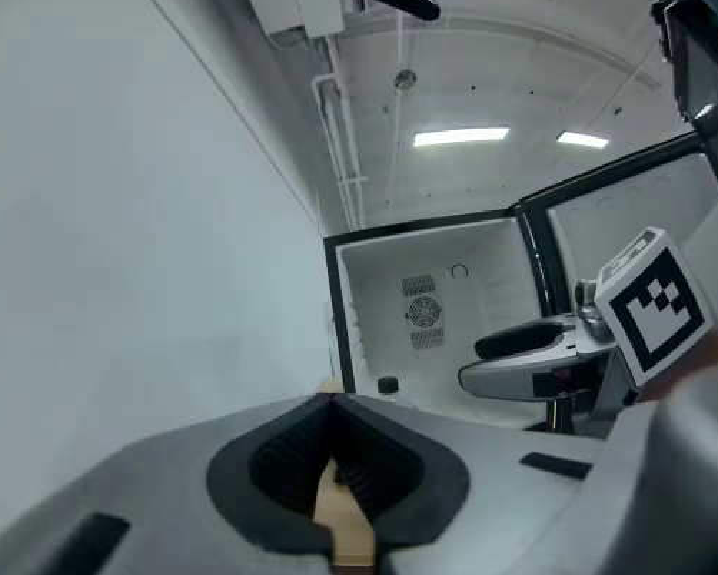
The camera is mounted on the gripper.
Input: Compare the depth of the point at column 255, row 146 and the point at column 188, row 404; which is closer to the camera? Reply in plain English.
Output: Going with the point at column 188, row 404.
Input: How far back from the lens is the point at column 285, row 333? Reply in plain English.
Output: Roughly 106.5cm.
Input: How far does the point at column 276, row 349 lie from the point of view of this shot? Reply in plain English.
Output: It's about 93.1cm away.
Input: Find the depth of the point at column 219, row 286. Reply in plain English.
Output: 60.4cm or so.
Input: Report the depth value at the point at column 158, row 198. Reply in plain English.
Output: Roughly 38.2cm from the viewpoint.
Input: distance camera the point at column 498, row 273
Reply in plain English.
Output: Depth: 48.5cm.
